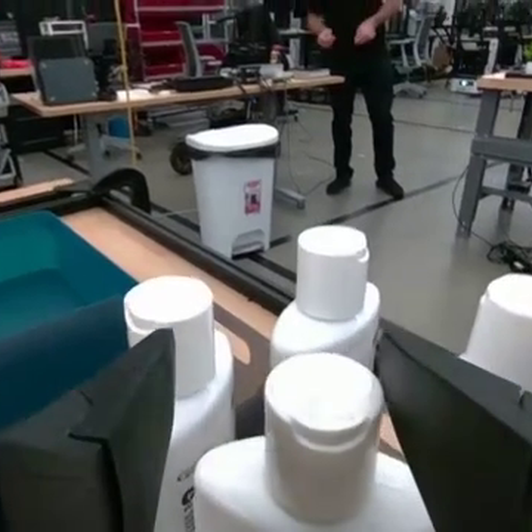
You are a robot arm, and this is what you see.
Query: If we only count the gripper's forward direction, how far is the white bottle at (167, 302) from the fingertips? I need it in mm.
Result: About 35 millimetres.
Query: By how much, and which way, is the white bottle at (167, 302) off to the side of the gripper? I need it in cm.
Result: Left by 3.2 centimetres.
